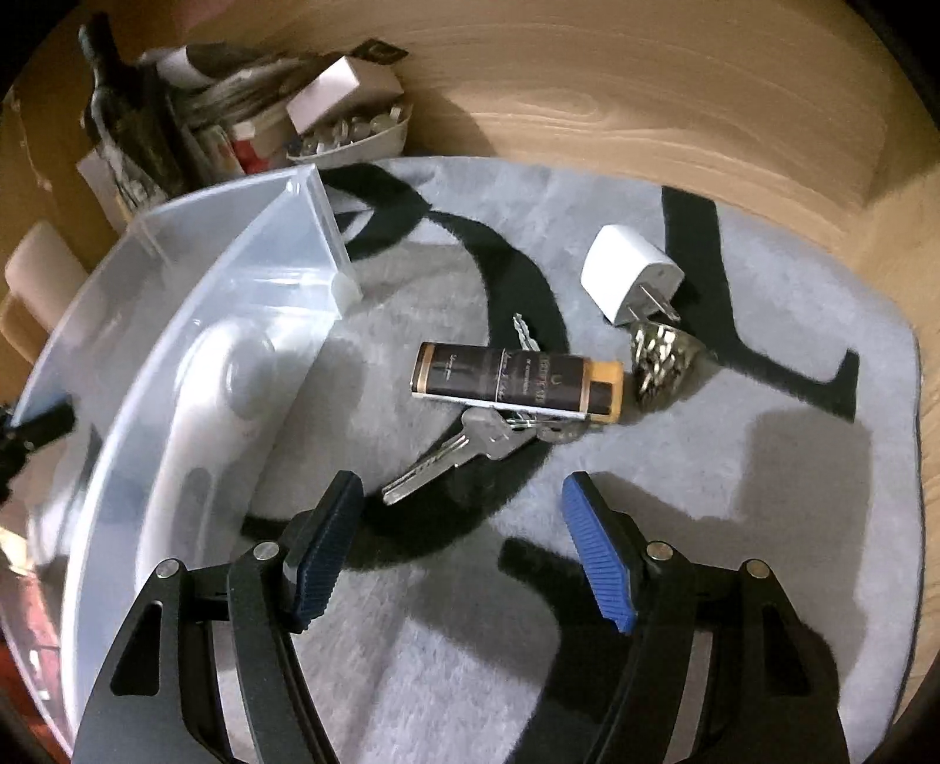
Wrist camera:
**What is the longest measurement of the brown tube? Answer in a sentence.**
I'd guess 8cm.

**Where along the depth axis is the brown tube, counting from the camera? Answer in a sentence.**
That's 13cm.

**How far away does the white charger plug sit from the point where this was shot? Answer in a sentence.**
The depth is 13cm.

**How far off is the silver key located at (487,434) from whoever took this picture? Tell me briefly.**
Close to 13cm.

